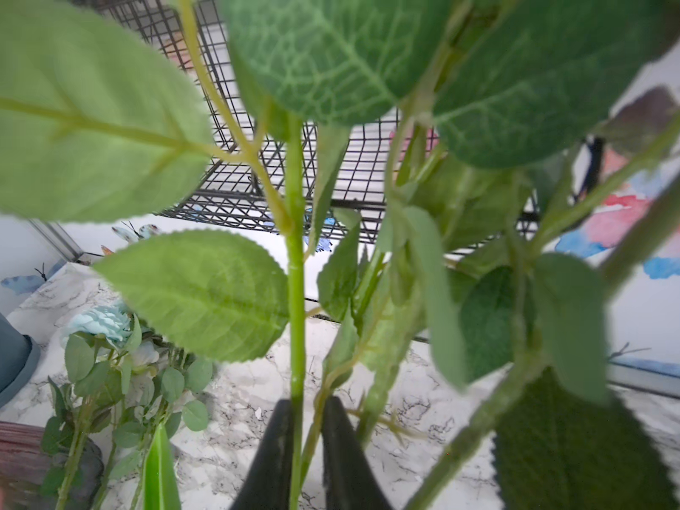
which way to nudge the arm for the pale blue-tinged rose near (107, 321), left or right
Tell me briefly.
Left!

Along the viewing direction, how far away is the pale blue-tinged rose near (107, 321)? Tell me briefly.
Depth: 34.9 centimeters.

